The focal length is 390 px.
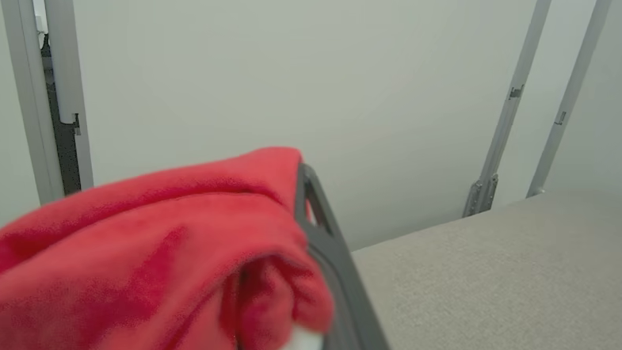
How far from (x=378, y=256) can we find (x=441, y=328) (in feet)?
0.46

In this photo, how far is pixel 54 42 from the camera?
0.47m

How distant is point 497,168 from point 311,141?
69.0 cm

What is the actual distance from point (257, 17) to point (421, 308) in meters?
0.47

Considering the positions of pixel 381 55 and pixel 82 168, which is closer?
pixel 82 168

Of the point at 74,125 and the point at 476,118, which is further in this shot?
the point at 476,118

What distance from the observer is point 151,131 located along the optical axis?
58.9cm

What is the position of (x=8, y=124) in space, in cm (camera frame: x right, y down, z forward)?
(-40.1, -6.6, 47.9)

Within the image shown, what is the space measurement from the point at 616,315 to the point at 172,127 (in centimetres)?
64.5

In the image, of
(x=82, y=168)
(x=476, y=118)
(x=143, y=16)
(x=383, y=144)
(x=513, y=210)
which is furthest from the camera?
(x=476, y=118)

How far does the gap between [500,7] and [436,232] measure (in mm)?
585

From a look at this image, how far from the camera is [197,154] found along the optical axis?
0.64 metres

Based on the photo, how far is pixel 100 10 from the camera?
1.564 feet

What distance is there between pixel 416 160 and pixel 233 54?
1.846 ft

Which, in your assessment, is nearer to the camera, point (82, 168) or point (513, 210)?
point (82, 168)

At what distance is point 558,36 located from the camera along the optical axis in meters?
0.95

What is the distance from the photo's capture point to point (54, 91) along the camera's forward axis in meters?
0.50

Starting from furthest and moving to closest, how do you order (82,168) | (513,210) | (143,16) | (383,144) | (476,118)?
(476,118)
(383,144)
(513,210)
(82,168)
(143,16)

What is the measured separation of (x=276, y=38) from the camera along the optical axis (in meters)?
0.63

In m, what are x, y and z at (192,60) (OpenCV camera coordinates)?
(-0.181, -0.174, 0.571)

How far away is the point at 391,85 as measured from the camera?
0.82 metres

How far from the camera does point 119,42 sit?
0.51 m

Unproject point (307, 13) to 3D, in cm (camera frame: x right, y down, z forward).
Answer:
(-0.6, -27.0, 63.5)
